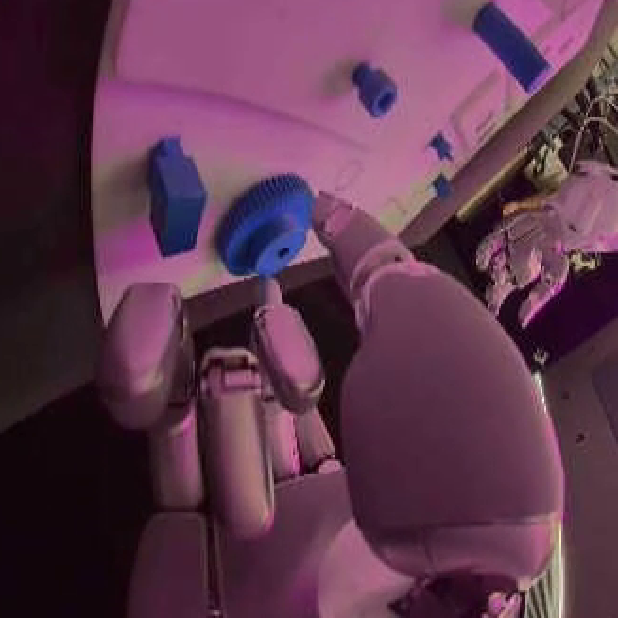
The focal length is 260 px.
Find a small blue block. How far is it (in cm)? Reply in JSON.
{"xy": [176, 191], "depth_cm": 5.7}
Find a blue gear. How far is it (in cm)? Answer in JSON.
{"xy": [265, 222], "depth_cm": 12.0}
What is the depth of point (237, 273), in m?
0.136
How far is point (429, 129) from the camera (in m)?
0.174
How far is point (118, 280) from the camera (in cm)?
8.7
